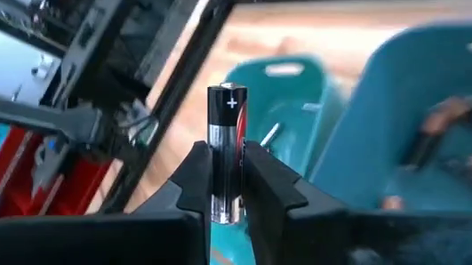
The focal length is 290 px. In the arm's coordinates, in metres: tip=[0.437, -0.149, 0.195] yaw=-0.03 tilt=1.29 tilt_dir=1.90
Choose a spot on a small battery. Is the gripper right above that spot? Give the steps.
Small battery: at (227, 94)
Where the gripper would land: (434, 255)
Gap right in the image ≈ 0.020 m (as if seen from straight overhead; perspective puts the point's pixel left of the landing spot)
Gap up in the image ≈ 0.004 m
Image right, in the arm's axes = (cos(yaw), sin(yaw)) = (cos(-0.03), sin(-0.03)) = (1.000, -0.030)
Image up, in the arm's axes = (-sin(yaw), cos(yaw)) = (0.030, 1.000)
Move = gap right * image right + gap up * image up = 0.020 * (1.000, -0.030) + 0.004 * (0.030, 1.000) = (0.020, 0.003) m
Goal = tip + move = (0.437, -0.149) + (0.020, 0.003) = (0.457, -0.146) m
Length of the move = sqrt(0.020^2 + 0.003^2) = 0.02022 m
Lined up (within 0.02 m)? 0.02022 >= 0.02, so no
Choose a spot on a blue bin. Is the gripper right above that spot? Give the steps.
Blue bin: at (422, 68)
Where the gripper would land: (434, 255)
Gap right in the image ≈ 0.064 m (as if seen from straight overhead; perspective puts the point's pixel left of the landing spot)
Gap up in the image ≈ 0.104 m
Image right, in the arm's axes = (cos(yaw), sin(yaw)) = (cos(-0.03), sin(-0.03)) = (1.000, -0.030)
Image up, in the arm's axes = (-sin(yaw), cos(yaw)) = (0.030, 1.000)
Move = gap right * image right + gap up * image up = 0.064 * (1.000, -0.030) + 0.104 * (0.030, 1.000) = (0.067, 0.102) m
Goal = tip + move = (0.437, -0.149) + (0.067, 0.102) = (0.504, -0.047) m
Length of the move = sqrt(0.067^2 + 0.102^2) = 0.122 m
Lined up (within 0.02 m)? 0.122 >= 0.02, so no
